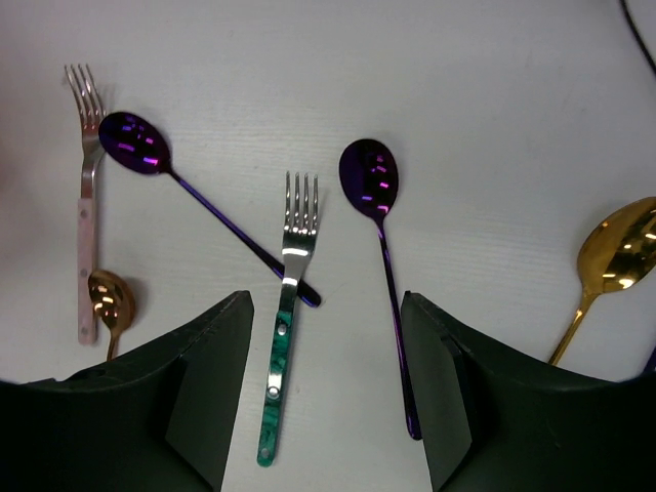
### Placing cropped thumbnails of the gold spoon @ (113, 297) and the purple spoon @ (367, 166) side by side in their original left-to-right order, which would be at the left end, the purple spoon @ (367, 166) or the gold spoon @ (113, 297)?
the gold spoon

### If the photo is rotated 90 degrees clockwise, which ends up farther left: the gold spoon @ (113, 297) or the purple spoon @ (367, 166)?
the gold spoon

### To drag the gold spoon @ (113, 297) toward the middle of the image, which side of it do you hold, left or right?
right

